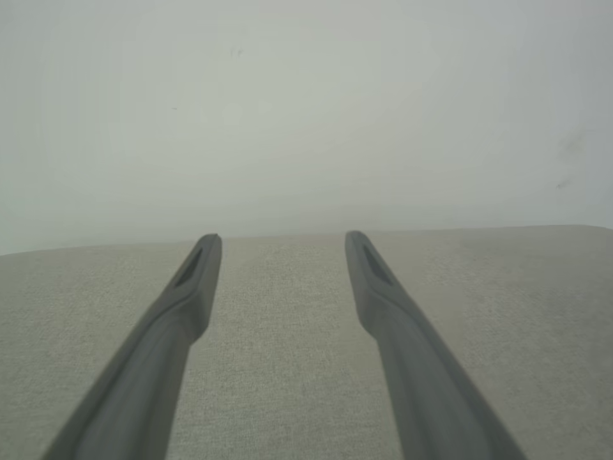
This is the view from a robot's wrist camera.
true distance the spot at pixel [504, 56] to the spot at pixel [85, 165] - 80.1 cm
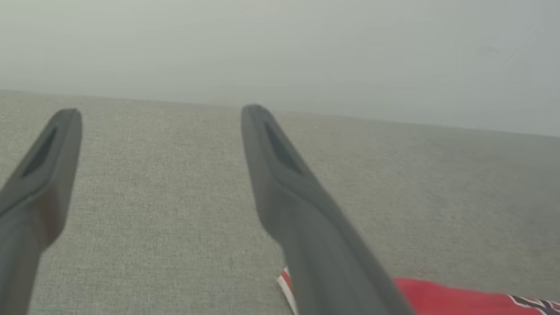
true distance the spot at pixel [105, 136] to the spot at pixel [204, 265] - 18.3 cm
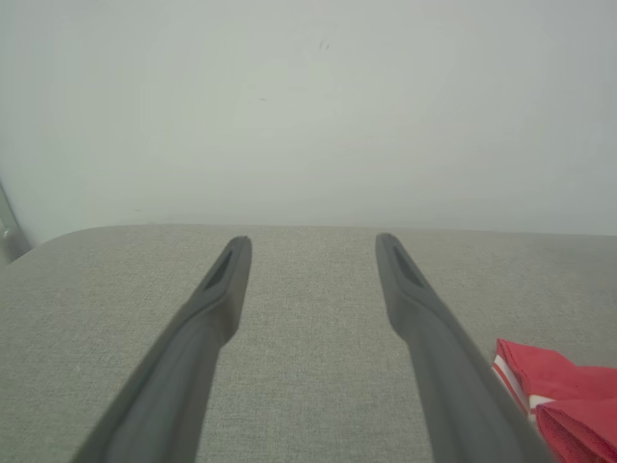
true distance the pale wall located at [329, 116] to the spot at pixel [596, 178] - 58.3 cm
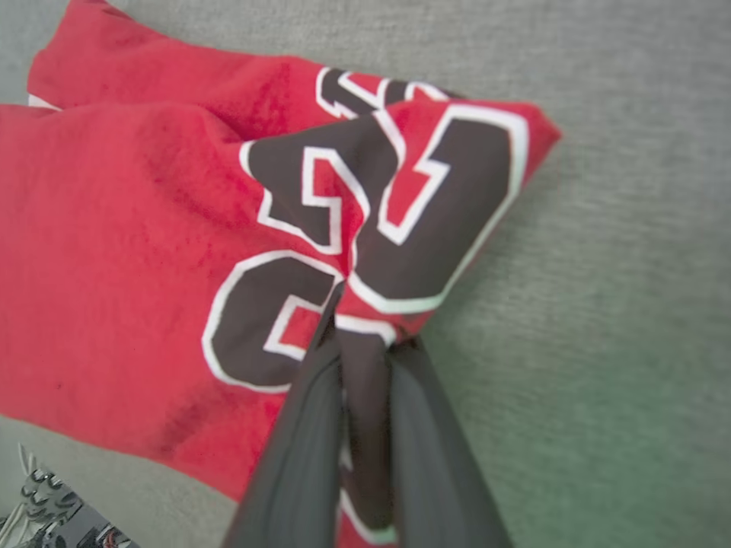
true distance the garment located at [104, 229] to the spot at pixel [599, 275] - 14.5 cm
